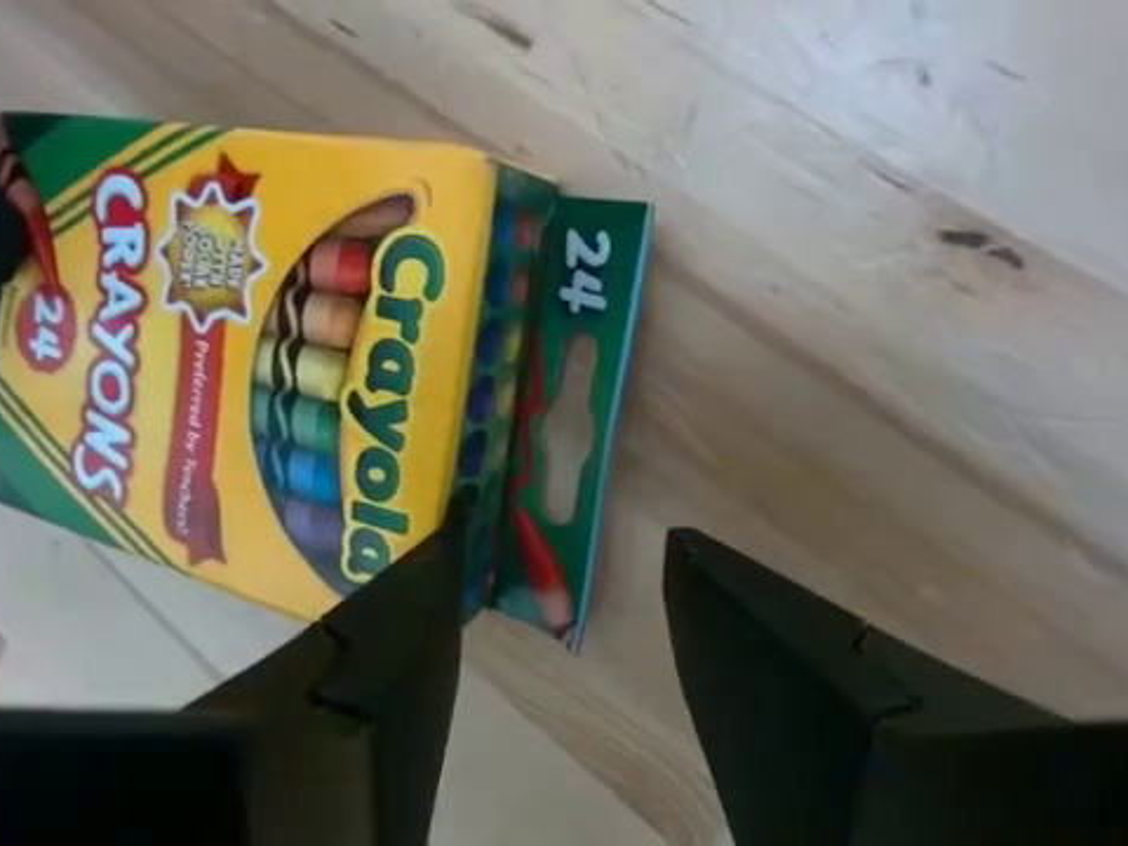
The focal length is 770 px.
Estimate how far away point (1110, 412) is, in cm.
9.4
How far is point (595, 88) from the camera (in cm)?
11.3
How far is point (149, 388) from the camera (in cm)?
12.5
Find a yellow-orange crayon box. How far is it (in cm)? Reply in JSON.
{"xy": [264, 297], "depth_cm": 11.3}
